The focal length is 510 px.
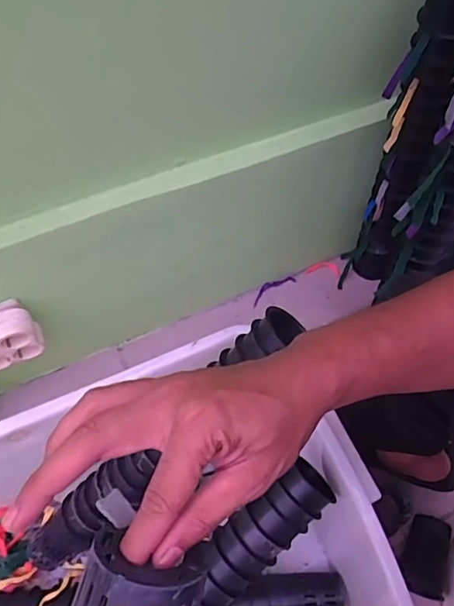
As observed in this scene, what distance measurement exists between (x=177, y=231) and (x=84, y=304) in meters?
0.201

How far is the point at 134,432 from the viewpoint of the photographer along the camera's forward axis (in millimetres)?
268

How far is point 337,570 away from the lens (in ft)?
2.376

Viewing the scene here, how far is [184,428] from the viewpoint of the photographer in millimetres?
258

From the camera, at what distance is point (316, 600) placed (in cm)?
68.0

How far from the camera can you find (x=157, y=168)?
725 mm

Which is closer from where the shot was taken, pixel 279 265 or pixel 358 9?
pixel 358 9

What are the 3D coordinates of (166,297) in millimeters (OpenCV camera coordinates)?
(-104, -11, 936)

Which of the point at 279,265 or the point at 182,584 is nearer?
the point at 182,584

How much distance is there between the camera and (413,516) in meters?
0.764

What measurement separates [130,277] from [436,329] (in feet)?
1.988

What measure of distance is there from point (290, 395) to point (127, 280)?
60.9 centimetres

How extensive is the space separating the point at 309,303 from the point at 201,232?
28.7cm

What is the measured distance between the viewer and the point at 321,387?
0.976 ft

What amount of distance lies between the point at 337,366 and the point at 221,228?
56.9cm

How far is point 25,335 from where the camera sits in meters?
0.748

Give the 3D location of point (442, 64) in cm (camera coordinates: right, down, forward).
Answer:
(26.4, -29.2, 60.1)

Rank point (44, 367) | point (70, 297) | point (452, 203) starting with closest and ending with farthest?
point (452, 203)
point (70, 297)
point (44, 367)

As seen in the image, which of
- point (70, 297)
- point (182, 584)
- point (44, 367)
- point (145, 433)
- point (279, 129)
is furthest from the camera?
point (44, 367)

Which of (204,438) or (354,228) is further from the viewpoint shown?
(354,228)

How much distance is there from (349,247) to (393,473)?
17.90 inches

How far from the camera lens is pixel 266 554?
0.575 meters

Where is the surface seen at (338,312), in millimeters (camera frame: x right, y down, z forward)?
(222, 19, 992)
